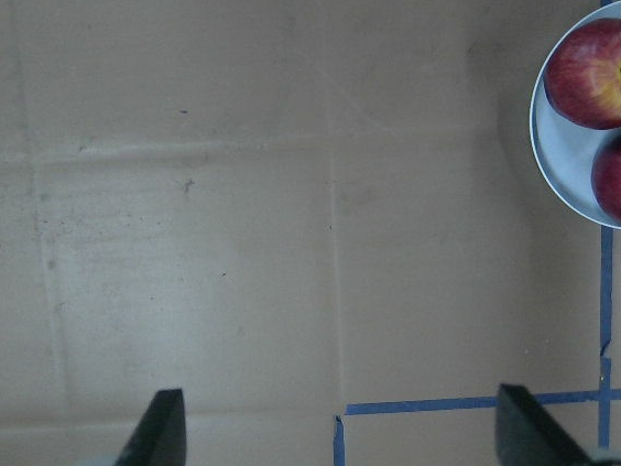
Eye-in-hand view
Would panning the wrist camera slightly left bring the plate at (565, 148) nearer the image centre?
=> no
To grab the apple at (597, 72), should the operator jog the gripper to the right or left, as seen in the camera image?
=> right
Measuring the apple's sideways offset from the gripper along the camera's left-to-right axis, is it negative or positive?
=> positive
